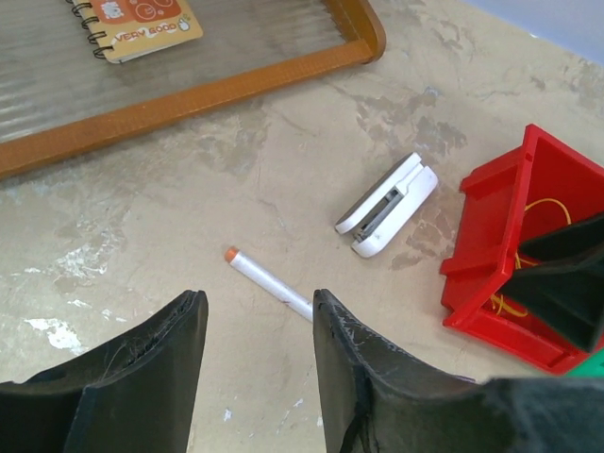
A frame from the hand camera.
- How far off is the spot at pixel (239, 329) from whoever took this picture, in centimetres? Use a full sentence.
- In camera coordinates, the spot at pixel (239, 329) has a depth of 30.3 cm.
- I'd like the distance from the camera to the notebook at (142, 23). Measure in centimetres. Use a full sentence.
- The camera is separated from the notebook at (142, 23) by 30.4 cm.
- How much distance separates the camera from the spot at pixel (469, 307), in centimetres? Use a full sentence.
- In camera coordinates, the spot at pixel (469, 307) has a depth of 32.2 cm.
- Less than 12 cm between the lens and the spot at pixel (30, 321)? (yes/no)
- No
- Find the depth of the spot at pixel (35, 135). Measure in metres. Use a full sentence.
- From the viewpoint of this photo, the spot at pixel (35, 135) is 0.262 m away.
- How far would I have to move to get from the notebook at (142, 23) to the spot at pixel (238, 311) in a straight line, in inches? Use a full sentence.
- The direct distance between the notebook at (142, 23) and the spot at pixel (238, 311) works out to 9.2 in.
